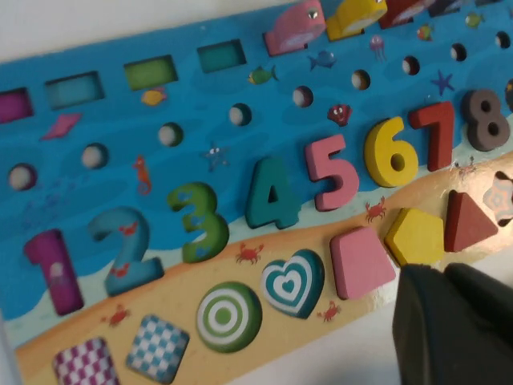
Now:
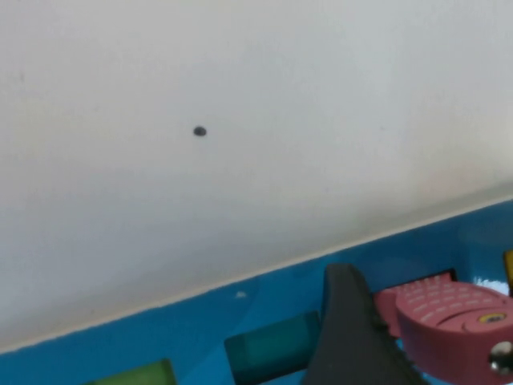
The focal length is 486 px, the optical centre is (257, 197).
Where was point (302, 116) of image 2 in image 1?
out of view
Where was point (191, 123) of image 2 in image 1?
out of view
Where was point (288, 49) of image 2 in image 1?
out of view
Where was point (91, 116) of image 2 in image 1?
out of view
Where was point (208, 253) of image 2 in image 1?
[190, 16]
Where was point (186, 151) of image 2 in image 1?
out of view
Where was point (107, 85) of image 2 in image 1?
out of view
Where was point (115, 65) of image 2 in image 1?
out of view
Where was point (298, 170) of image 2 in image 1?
out of view
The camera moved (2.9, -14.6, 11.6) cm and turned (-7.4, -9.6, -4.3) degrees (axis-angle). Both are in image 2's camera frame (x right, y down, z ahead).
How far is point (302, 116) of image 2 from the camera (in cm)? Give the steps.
Match in image 1: out of view, so can't triangulate
Depth: about 13.5 cm
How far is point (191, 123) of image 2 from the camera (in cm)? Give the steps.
Match in image 1: out of view, so can't triangulate
Depth: about 13.1 cm
